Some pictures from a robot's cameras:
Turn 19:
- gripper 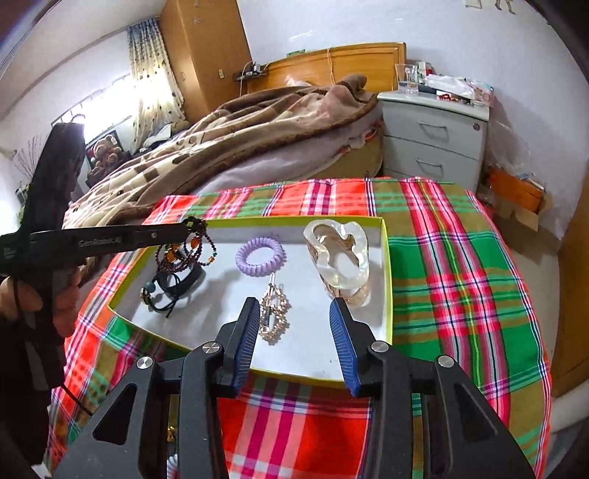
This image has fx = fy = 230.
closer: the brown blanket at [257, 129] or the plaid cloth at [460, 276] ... the plaid cloth
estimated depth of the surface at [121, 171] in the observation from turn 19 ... 1.094 m
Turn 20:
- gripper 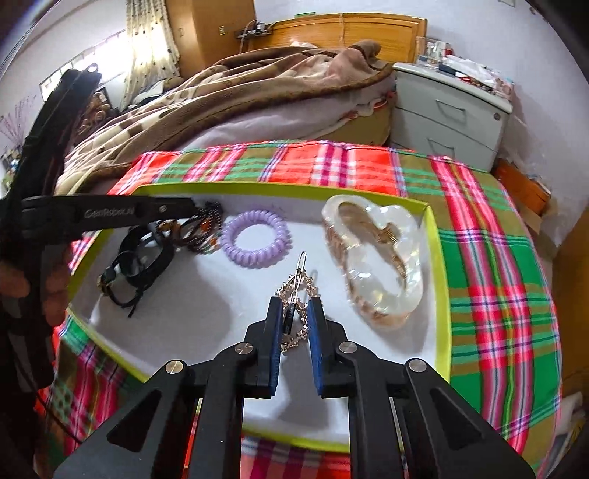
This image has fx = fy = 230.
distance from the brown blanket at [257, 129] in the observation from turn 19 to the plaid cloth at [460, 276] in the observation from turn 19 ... 0.617 m
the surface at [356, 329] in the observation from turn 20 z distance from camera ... 0.123 m
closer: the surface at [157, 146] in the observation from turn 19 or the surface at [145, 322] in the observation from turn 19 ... the surface at [145, 322] in the observation from turn 19
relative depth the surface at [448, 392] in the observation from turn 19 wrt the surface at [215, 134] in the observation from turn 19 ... -0.868 m
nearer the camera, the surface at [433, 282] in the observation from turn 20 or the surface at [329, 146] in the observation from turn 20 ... the surface at [433, 282] in the observation from turn 20
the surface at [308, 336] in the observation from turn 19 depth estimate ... 0.165 m
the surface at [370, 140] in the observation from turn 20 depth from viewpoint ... 0.681 m
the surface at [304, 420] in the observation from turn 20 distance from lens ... 0.093 m
